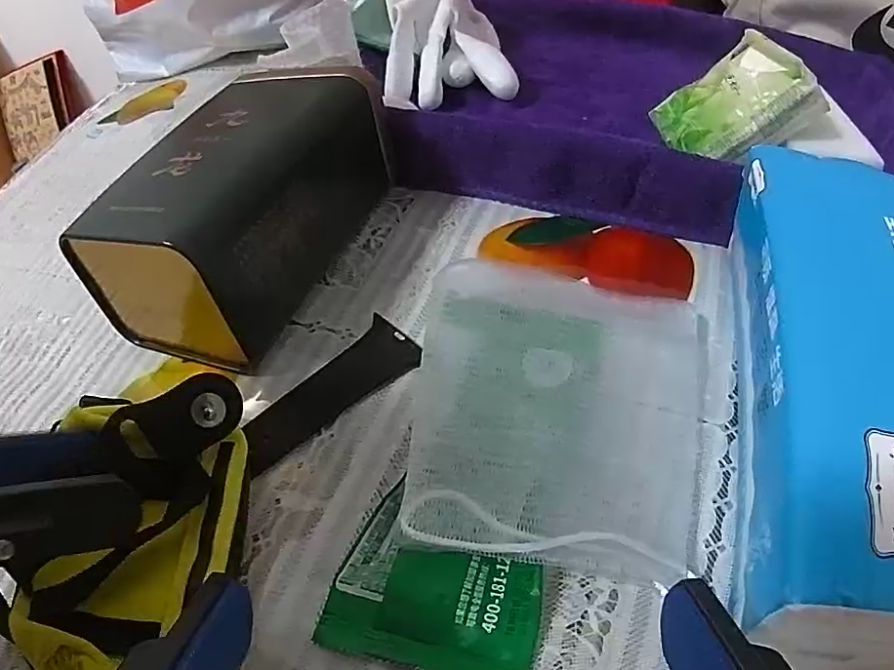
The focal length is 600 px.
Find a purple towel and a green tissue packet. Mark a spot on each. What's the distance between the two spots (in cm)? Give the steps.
Purple towel: pixel (576, 148), depth ≈ 21.1 cm
Green tissue packet: pixel (456, 614), depth ≈ 14.3 cm
Gap across the image ≈ 16.0 cm
Depth gap = 21.1 - 14.3 = 6.8 cm
Straight-line distance = sqrt(gap across the image^2 + depth gap^2) = sqrt(16.0^2 + 6.8^2) = 17.4 cm
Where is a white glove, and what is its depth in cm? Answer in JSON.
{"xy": [429, 17], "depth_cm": 27.7}
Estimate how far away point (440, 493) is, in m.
0.157
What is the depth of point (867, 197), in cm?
14.1
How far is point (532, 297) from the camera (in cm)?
21.2
